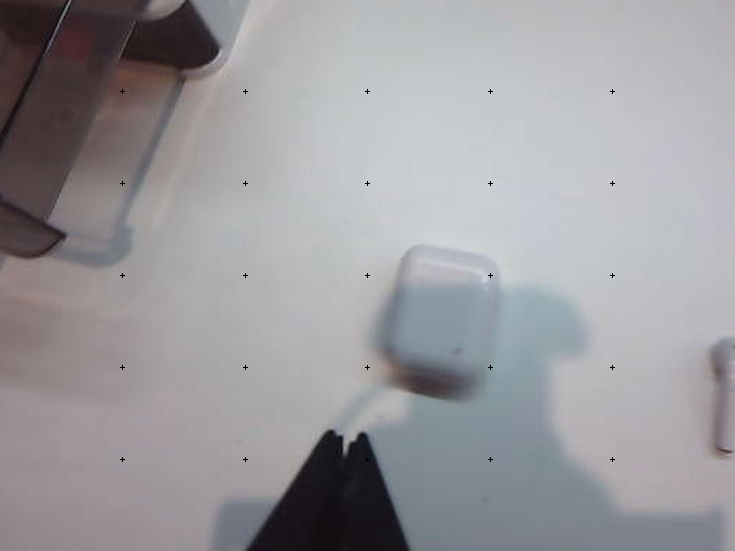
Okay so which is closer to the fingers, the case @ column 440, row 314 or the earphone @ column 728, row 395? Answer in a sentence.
The case — that one's closer.
